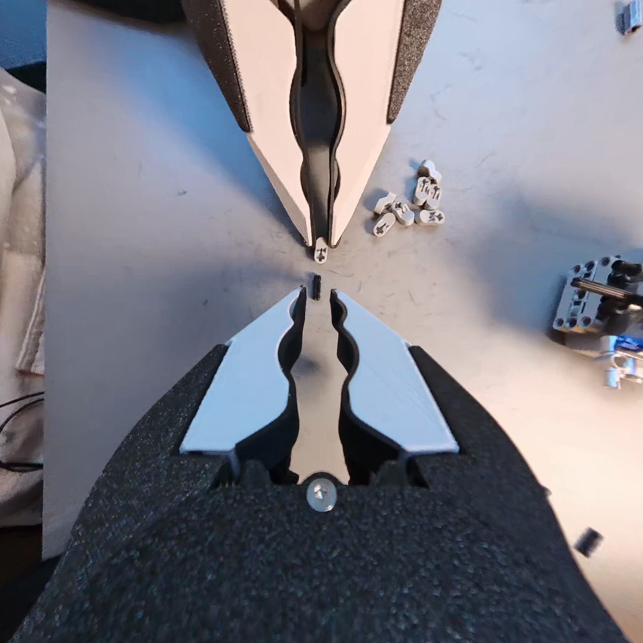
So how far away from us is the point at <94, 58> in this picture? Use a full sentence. Along the camera's viewing axis, the point at <94, 58> is 17.9cm out.
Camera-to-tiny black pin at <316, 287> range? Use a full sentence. The depth of the tiny black pin at <316, 287> is 16.3cm.
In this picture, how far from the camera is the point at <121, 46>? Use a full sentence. The distance between the camera and the point at <121, 46> comes out to 17.9cm.
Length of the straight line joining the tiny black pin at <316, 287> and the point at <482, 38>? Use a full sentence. The tiny black pin at <316, 287> and the point at <482, 38> are 19.0cm apart.
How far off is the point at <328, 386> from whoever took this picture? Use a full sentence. The range from the camera to the point at <328, 386> is 16.4cm.
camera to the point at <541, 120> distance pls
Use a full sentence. The distance from the camera to the point at <541, 120> is 16.7cm.
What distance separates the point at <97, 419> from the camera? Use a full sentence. The camera sees the point at <97, 419> at a depth of 16.8cm.
